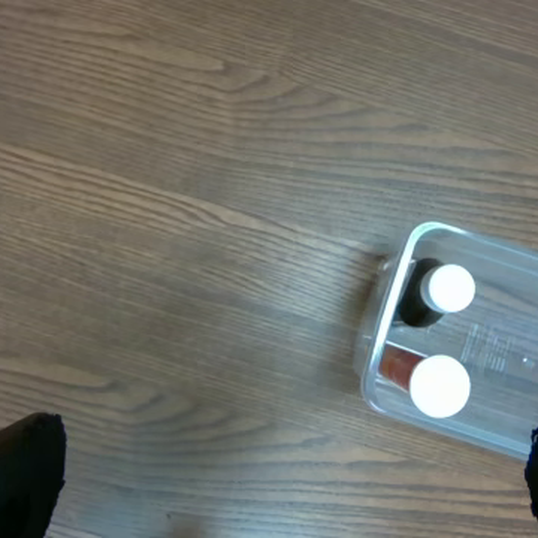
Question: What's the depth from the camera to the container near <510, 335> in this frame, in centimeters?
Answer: 42.3

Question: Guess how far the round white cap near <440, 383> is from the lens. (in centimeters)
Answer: 27.2

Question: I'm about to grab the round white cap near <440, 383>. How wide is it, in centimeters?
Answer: 3.4

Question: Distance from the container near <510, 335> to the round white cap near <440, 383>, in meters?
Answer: 0.185

